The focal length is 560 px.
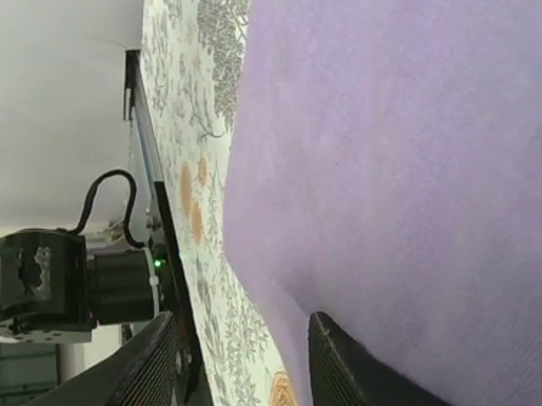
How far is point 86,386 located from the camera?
90mm

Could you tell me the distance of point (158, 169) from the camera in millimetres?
521

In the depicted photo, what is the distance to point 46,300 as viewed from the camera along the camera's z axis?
0.394 meters

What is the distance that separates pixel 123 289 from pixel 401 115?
0.379 meters

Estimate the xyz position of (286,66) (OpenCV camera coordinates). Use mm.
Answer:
(3, -32, 135)

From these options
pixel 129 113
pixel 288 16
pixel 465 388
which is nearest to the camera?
pixel 465 388

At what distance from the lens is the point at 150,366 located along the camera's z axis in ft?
0.345

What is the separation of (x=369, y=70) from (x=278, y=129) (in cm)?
4.1

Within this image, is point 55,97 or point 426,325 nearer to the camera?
point 426,325

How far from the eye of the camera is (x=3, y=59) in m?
0.609

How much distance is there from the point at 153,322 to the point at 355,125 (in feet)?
0.218

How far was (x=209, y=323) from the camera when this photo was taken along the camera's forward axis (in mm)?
349

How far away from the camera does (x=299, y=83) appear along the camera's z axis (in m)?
0.129

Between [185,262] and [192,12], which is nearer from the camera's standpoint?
[192,12]

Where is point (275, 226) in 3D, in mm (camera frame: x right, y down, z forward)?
(1, 6, 149)

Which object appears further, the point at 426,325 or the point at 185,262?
the point at 185,262

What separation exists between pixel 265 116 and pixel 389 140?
2.14 inches

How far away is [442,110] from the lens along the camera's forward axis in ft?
0.282

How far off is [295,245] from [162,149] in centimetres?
36.9

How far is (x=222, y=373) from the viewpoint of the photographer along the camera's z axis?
1.054 feet

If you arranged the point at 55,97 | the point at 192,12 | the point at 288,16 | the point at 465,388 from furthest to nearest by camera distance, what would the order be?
1. the point at 55,97
2. the point at 192,12
3. the point at 288,16
4. the point at 465,388

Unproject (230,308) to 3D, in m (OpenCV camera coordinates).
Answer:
(-0.022, 0.057, 0.300)
